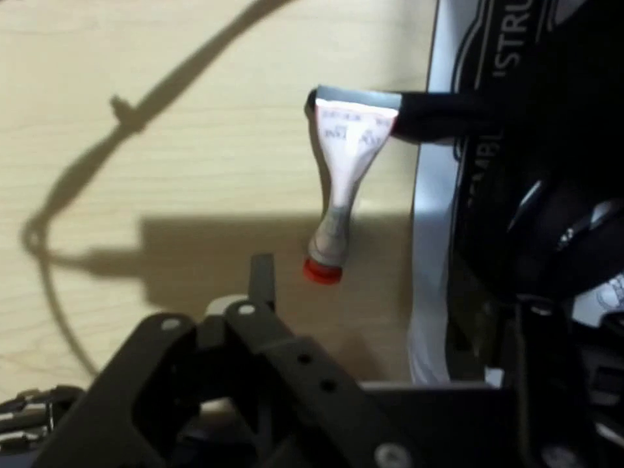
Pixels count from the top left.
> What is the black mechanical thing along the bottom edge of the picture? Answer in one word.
gripper
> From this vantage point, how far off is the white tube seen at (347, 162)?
17.4 cm
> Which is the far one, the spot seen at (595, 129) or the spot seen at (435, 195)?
The spot seen at (435, 195)
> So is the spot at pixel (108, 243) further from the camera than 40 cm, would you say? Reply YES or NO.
NO
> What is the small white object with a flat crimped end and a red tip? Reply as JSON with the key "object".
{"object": "squeeze tube"}
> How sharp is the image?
Somewhat blurry and grainy
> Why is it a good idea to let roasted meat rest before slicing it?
Resting helps the meat hold on to its juices when it is cut.
